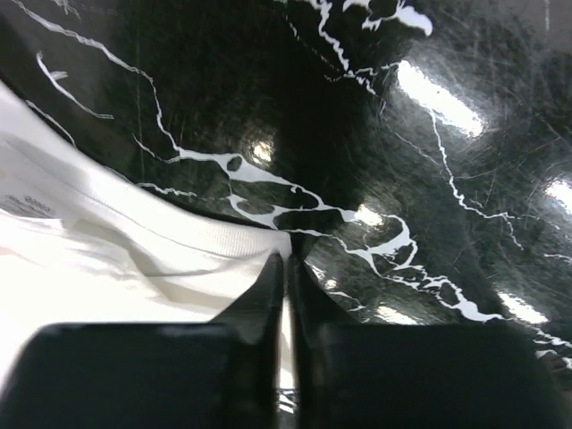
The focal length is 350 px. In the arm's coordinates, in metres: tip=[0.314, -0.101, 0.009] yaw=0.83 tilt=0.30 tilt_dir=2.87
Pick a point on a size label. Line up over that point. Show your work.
Size label: pixel (22, 200)
Where the gripper would land: (286, 258)
Gap right in the image ≈ -0.106 m
Gap up in the image ≈ 0.027 m
Image right, in the arm's axes = (cos(yaw), sin(yaw)) = (cos(0.83), sin(0.83)) = (0.675, 0.738)
Image up, in the arm's axes = (-sin(yaw), cos(yaw)) = (-0.738, 0.675)
Move = gap right * image right + gap up * image up = -0.106 * (0.675, 0.738) + 0.027 * (-0.738, 0.675) = (-0.091, -0.060) m
New position = tip + move = (0.314, -0.101) + (-0.091, -0.060) = (0.223, -0.161) m
Length of the move = sqrt((-0.091)^2 + (-0.060)^2) = 0.109 m
Lined up to begin with (within 0.02 m)? 0.109 >= 0.02, so no
